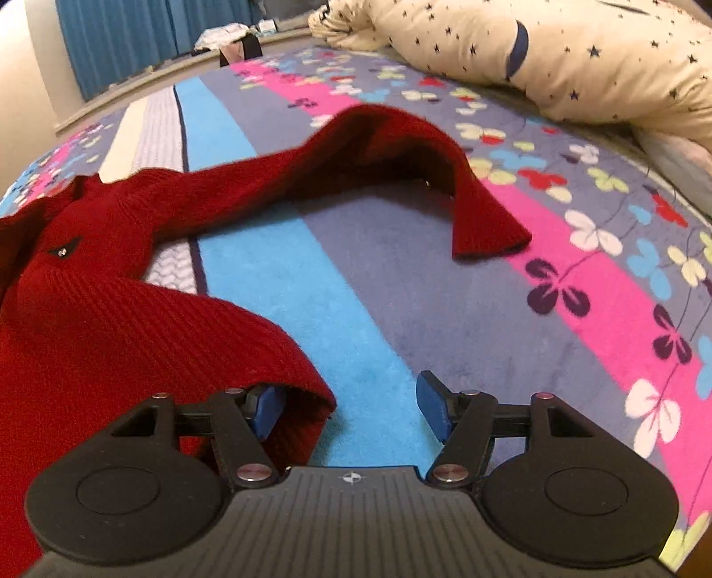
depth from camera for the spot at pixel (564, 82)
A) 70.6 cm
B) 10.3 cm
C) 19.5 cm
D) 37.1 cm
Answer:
D) 37.1 cm
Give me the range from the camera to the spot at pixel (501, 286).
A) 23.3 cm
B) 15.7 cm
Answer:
A) 23.3 cm
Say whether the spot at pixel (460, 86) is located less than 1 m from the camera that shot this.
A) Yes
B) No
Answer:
A) Yes
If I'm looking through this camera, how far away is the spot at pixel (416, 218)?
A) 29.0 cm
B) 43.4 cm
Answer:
A) 29.0 cm
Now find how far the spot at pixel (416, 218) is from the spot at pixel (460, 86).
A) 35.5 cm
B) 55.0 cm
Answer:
B) 55.0 cm
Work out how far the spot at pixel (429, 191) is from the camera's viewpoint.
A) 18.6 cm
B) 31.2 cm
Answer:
B) 31.2 cm
